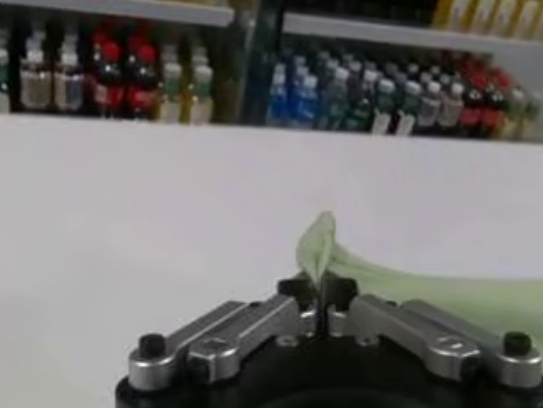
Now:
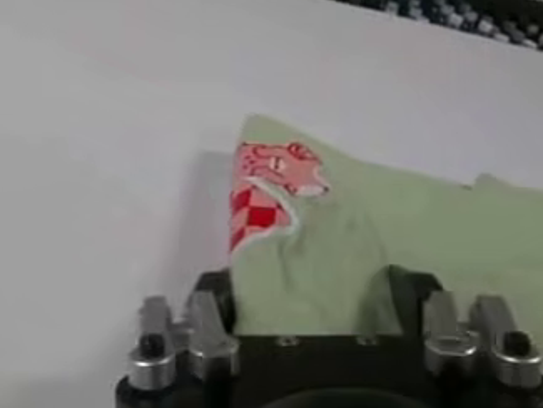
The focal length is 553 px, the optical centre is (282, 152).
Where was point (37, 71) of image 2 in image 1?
out of view
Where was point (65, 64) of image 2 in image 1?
out of view
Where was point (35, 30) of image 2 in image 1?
out of view
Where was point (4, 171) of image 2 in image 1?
out of view
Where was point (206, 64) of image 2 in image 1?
[106, 267]
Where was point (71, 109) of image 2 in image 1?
out of view
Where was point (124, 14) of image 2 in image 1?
out of view
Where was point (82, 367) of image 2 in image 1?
out of view
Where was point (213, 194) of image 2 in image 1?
out of view
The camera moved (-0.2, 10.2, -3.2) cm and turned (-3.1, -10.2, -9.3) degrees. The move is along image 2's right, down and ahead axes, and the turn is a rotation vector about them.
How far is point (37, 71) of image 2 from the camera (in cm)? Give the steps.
Same point in image 1: out of view, so can't triangulate
Depth by eye ≈ 33.5 cm
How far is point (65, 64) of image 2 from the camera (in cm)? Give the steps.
Same point in image 1: out of view, so can't triangulate
Depth by eye ≈ 35.0 cm
